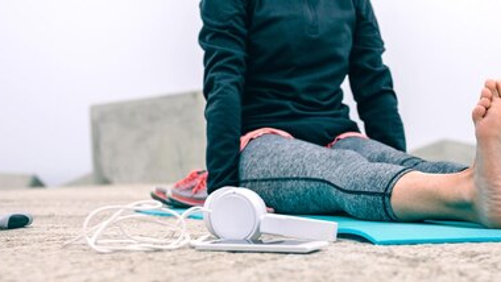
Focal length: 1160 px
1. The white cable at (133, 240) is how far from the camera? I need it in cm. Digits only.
147
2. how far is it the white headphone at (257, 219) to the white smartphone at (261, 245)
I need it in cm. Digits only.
6
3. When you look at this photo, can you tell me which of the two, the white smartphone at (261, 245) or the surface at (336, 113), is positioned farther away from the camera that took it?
surface at (336, 113)
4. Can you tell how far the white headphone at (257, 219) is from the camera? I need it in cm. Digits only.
145
